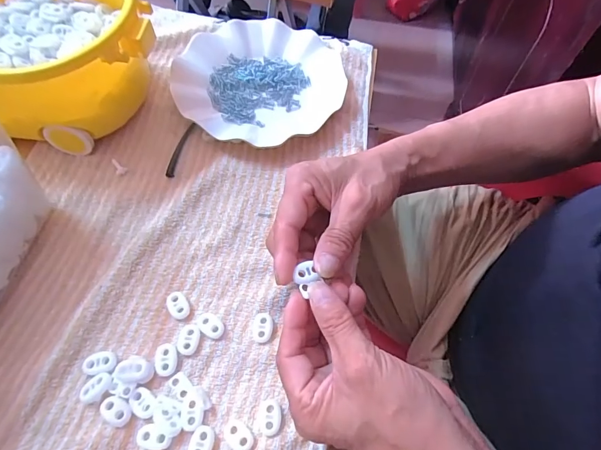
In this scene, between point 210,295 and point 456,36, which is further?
point 456,36

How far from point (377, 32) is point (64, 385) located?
1356 mm

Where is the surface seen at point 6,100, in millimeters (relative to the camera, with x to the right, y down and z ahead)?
(-229, -98, 303)

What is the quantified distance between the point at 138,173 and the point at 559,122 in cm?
39.7

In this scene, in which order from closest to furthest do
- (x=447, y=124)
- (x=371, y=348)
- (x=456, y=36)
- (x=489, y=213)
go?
1. (x=371, y=348)
2. (x=447, y=124)
3. (x=489, y=213)
4. (x=456, y=36)

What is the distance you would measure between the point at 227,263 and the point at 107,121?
0.177m

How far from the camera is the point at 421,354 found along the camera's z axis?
1.270 ft

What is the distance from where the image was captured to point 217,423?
0.273 meters

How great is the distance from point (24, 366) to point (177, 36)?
1.226 ft

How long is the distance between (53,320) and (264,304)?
16.2 centimetres

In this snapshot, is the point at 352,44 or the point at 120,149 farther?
the point at 352,44

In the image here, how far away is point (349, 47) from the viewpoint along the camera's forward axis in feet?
1.520

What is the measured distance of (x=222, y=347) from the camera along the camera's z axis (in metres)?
0.296

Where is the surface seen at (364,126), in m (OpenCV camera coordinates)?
(0.071, -0.108, 0.409)

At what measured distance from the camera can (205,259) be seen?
33.0 cm

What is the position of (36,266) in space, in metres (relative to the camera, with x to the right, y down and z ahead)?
(-0.217, 0.034, 0.322)

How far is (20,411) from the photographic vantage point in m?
0.269

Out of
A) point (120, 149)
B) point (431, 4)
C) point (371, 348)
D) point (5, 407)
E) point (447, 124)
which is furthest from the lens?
point (431, 4)

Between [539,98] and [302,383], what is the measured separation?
32.7cm

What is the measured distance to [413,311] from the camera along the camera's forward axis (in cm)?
41.7

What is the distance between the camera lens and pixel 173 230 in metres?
0.340

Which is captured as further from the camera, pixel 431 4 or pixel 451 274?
pixel 431 4

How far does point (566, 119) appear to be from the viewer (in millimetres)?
332
